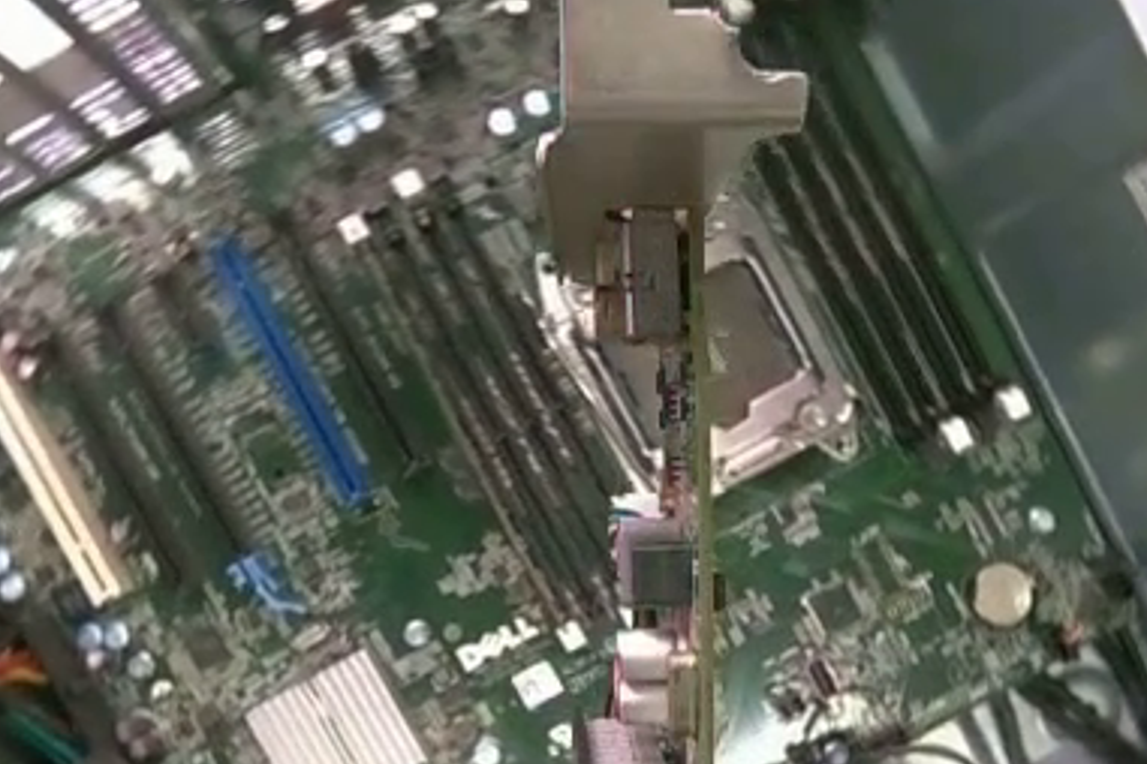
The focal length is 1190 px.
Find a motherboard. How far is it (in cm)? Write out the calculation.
Position in the image: (299, 446)
Endpoints: (47, 634), (923, 179)
Size in pixels = sqrt((923 - 47)^2 + (634 - 179)^2) = 987 px
True size ≈ 31.2 cm
Distance = focal length * true size / size in pixels = 1190 * 31.2 / 987 = 37.6 cm
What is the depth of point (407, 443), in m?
0.38
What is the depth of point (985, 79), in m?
0.32
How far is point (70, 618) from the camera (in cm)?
37.3
